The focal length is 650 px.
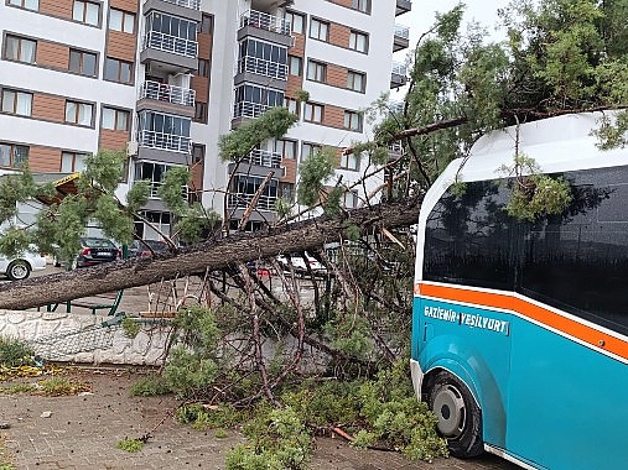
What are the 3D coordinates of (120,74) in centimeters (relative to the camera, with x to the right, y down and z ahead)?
(-1079, -896, 3673)

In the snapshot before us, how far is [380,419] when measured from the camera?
6.57 meters

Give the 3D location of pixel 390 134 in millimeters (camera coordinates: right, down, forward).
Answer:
(1001, -1315, 8430)

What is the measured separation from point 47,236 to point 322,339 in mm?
3925

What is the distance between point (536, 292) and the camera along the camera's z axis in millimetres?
5115

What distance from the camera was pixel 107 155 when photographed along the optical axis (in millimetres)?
8304

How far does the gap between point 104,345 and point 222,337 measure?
285 cm

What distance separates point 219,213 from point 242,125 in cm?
157

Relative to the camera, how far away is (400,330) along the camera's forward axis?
27.8ft

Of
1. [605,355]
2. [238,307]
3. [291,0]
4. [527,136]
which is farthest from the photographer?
[291,0]

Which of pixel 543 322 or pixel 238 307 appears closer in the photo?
pixel 543 322

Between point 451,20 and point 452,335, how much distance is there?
388cm

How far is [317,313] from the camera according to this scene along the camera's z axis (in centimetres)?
913

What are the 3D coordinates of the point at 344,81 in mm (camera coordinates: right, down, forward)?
(2071, -10280, 43266)

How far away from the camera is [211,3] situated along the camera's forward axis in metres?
40.8

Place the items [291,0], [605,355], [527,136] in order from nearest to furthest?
[605,355], [527,136], [291,0]

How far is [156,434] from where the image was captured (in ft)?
22.0

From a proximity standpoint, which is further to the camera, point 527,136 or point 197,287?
point 197,287

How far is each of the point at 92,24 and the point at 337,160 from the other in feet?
103

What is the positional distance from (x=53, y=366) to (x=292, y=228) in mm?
3938

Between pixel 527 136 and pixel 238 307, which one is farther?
pixel 238 307

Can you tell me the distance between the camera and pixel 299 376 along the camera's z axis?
8.26 meters

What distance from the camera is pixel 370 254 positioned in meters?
9.14
